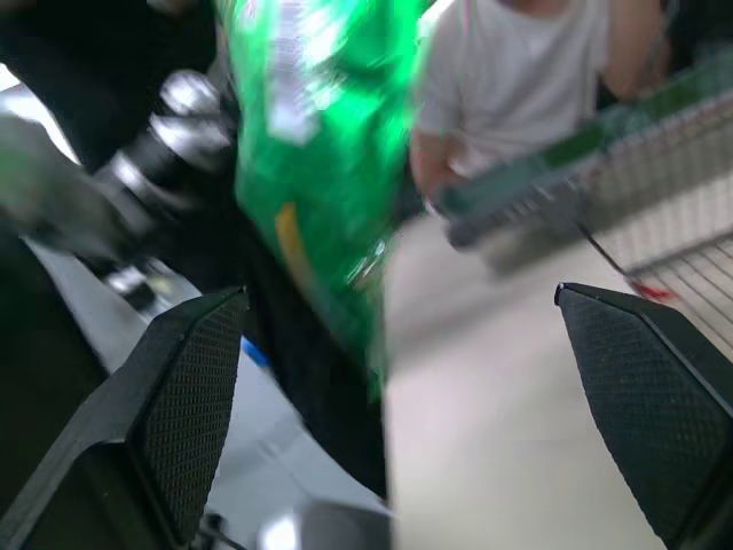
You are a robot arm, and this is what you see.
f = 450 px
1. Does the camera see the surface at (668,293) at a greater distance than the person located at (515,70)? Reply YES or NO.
NO.
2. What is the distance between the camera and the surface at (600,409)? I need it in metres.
0.086 metres.
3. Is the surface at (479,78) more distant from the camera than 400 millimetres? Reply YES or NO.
YES.
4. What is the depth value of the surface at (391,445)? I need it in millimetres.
361 millimetres.
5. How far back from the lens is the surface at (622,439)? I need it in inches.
3.1 inches.
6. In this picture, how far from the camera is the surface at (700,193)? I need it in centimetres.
41.1 centimetres.
